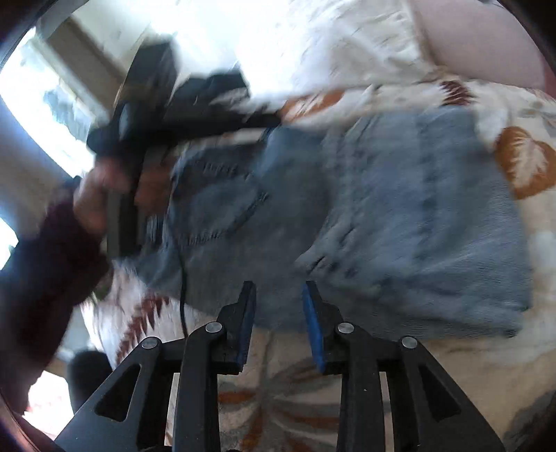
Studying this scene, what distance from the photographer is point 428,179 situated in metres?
0.14

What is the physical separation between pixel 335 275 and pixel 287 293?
0.04m

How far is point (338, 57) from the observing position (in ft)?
0.82

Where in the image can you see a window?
(42, 104)

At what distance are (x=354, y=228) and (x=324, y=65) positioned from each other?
11.77 inches

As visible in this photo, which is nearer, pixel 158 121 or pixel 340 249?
pixel 158 121

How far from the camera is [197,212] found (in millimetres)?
223

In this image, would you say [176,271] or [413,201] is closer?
[413,201]

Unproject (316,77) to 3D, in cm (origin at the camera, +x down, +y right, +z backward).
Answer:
(-26.5, 6.9, -29.2)

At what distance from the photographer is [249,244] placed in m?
0.19

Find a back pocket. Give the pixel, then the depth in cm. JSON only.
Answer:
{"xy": [222, 205], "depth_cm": 21.9}

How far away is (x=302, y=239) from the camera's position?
0.17 metres

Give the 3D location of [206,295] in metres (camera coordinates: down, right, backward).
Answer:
(0.055, -0.061, -0.175)

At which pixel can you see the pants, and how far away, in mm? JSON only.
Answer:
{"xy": [400, 216], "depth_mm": 142}

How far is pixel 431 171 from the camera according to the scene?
14.4 centimetres

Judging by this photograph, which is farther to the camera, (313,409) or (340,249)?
(340,249)

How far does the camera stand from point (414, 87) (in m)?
0.22

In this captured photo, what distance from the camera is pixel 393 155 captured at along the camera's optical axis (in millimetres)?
171

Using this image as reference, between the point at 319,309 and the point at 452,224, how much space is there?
11.9 centimetres

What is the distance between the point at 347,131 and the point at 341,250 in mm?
141
